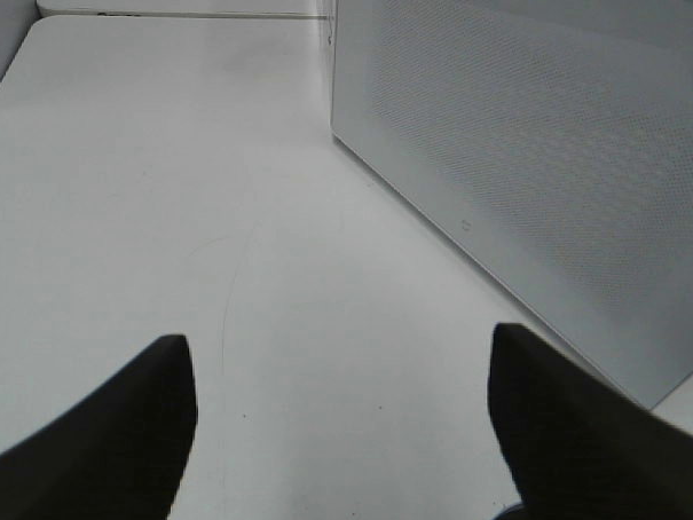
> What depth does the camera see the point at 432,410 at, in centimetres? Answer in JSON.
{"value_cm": 39.3}
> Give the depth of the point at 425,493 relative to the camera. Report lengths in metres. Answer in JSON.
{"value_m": 0.360}
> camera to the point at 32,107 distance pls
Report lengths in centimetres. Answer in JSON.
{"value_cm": 59.6}
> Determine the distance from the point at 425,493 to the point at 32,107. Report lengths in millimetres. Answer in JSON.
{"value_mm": 543}
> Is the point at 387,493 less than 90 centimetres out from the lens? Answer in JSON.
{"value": true}
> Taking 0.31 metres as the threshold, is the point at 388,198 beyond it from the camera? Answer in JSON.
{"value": true}
